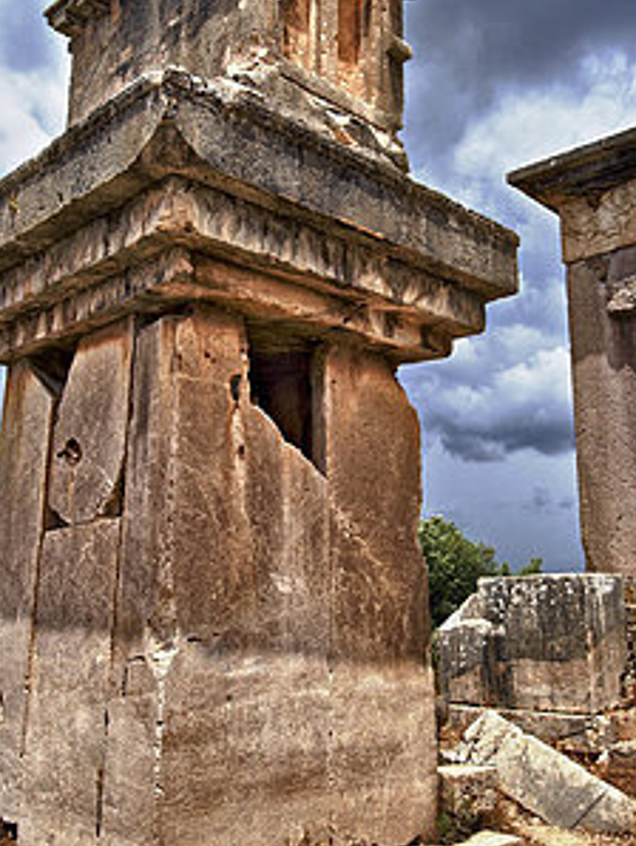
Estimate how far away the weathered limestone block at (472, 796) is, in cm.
338.9
